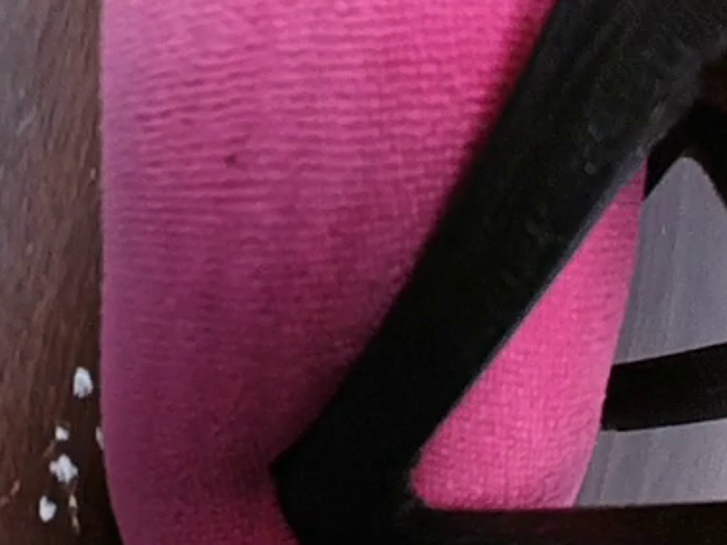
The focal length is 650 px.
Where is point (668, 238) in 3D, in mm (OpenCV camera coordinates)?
(85, -9, 168)

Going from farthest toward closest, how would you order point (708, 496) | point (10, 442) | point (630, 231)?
point (708, 496)
point (10, 442)
point (630, 231)

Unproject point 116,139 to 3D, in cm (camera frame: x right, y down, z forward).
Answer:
(-2.4, -1.3, 5.9)

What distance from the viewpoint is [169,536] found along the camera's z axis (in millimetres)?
66

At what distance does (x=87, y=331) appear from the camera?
3.68 inches

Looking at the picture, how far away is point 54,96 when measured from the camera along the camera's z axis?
0.284 feet

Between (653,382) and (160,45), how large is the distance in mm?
92

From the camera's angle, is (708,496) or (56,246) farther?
(708,496)

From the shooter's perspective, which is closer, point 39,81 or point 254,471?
point 254,471

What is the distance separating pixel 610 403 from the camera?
10.6cm

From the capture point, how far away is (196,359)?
0.198 feet

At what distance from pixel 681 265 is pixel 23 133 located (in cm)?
16.8

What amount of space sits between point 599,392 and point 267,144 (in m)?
0.05

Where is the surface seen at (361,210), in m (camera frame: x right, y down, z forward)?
(0.000, -0.005, 0.055)

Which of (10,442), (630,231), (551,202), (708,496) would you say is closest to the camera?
(551,202)

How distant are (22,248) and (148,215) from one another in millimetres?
41

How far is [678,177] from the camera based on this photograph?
16.8 centimetres

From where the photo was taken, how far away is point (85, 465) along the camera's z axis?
95 millimetres

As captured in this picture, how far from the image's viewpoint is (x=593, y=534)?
0.05 m

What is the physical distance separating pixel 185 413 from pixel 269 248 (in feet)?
0.06

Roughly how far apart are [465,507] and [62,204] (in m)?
0.07

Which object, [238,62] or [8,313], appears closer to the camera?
[238,62]

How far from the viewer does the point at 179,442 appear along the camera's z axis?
63mm
